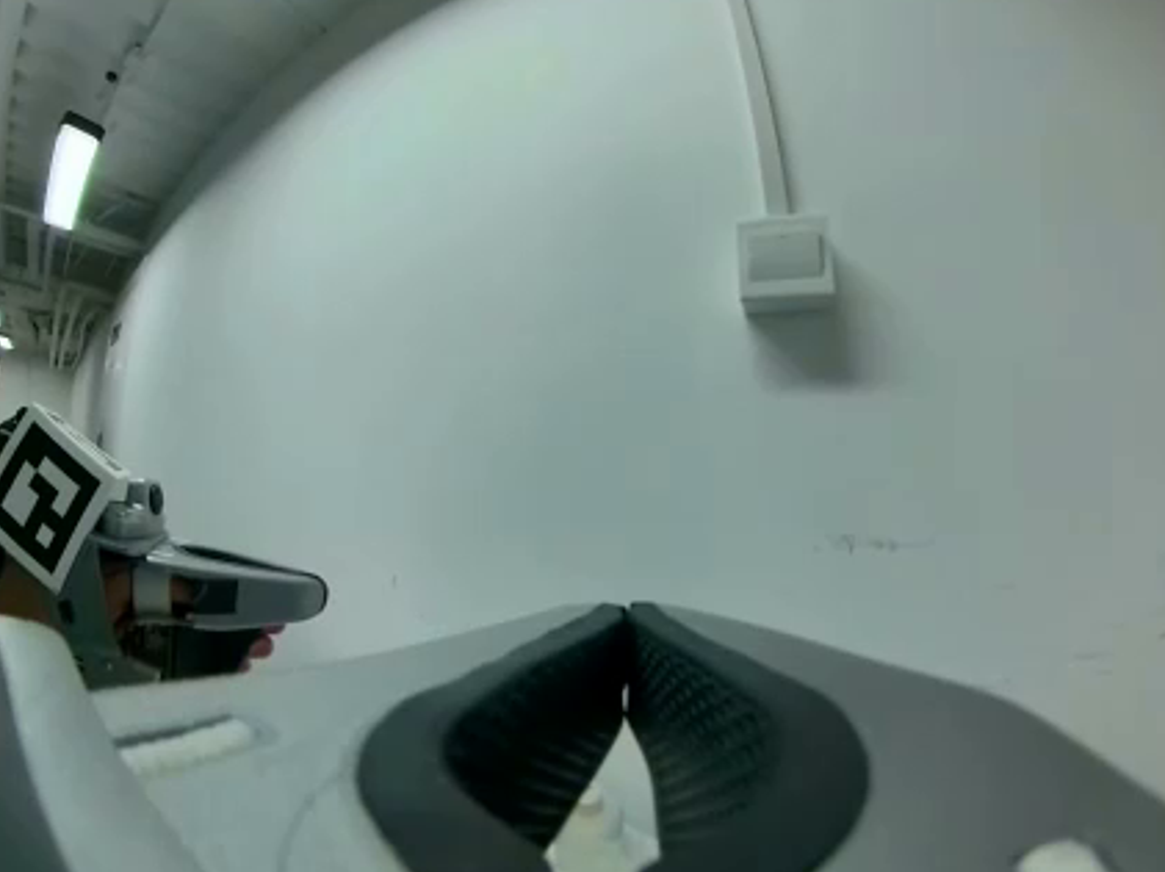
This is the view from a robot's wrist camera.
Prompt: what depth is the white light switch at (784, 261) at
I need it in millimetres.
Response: 364

